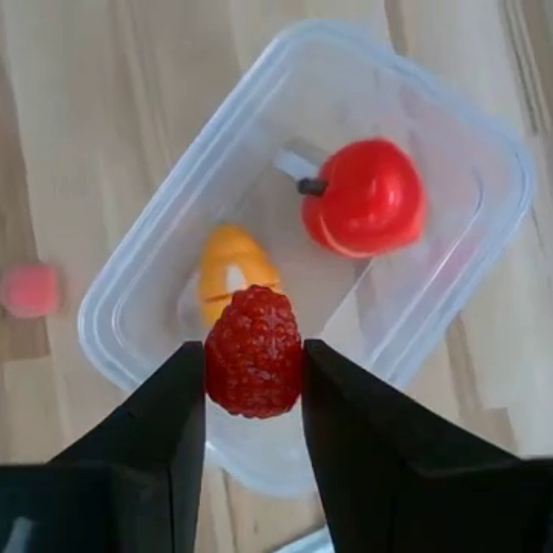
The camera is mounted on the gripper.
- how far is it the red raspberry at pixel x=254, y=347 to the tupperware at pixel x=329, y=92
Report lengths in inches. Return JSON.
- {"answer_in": 8.9}
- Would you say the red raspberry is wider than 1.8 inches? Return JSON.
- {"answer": false}
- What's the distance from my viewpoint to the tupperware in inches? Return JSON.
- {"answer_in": 11.1}
